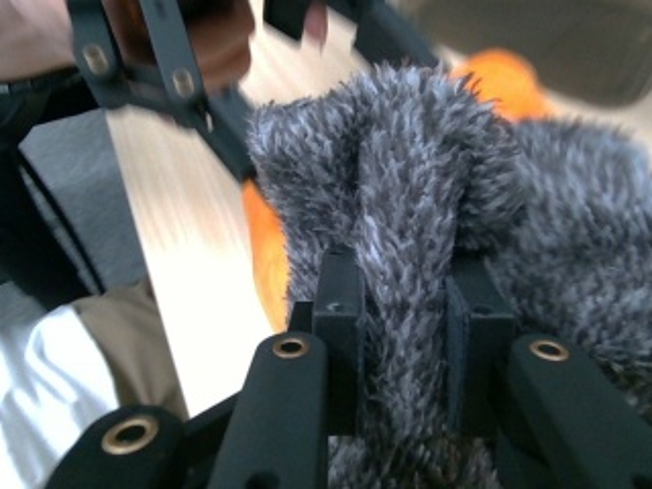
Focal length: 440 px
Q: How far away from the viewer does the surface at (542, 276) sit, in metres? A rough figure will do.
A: about 0.09 m
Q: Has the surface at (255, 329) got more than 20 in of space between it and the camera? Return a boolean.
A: false
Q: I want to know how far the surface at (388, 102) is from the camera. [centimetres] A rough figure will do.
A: about 8 cm
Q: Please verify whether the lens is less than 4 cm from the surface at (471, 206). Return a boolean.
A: false
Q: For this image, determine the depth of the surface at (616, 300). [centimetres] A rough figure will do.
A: about 8 cm
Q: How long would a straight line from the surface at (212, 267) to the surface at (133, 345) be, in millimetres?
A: about 126 mm
